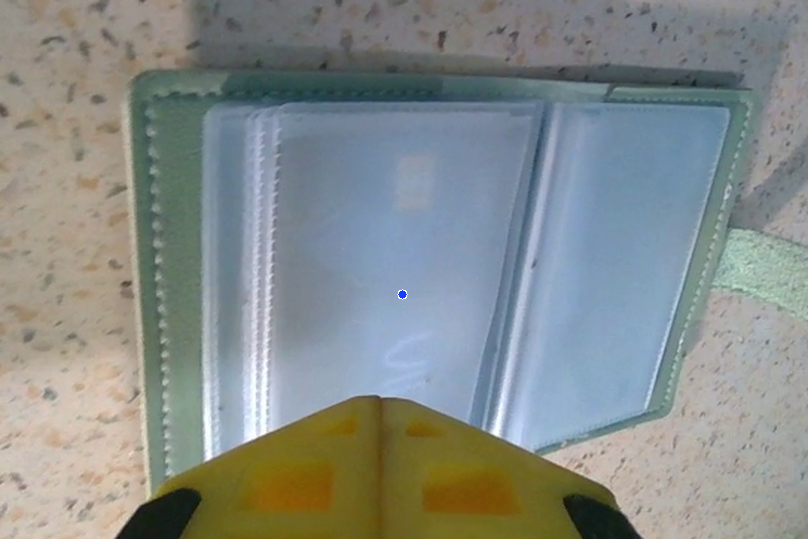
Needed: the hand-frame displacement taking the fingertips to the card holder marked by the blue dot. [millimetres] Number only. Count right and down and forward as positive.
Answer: [+4, -7, +29]
